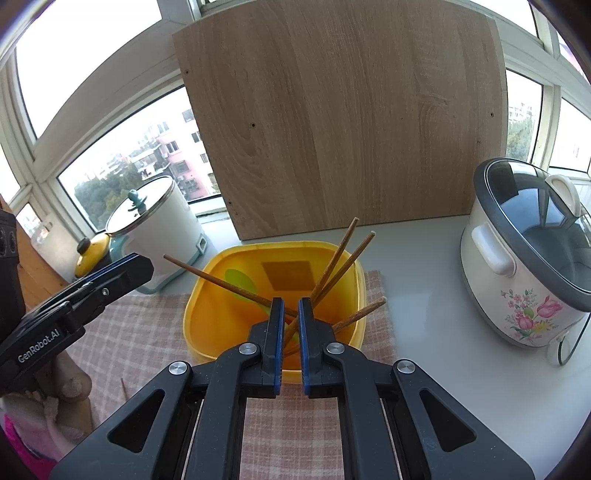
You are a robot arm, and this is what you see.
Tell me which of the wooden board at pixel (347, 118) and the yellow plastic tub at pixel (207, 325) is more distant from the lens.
The wooden board.

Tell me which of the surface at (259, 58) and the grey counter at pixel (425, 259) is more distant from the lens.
The grey counter at pixel (425, 259).

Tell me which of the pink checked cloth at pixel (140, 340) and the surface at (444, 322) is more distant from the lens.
The pink checked cloth at pixel (140, 340).

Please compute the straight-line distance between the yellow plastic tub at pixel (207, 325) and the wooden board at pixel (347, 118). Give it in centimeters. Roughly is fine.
About 32 cm.

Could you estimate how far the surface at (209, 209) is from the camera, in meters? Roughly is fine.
About 0.52 m.

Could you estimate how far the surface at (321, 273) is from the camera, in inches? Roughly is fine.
About 9 in.

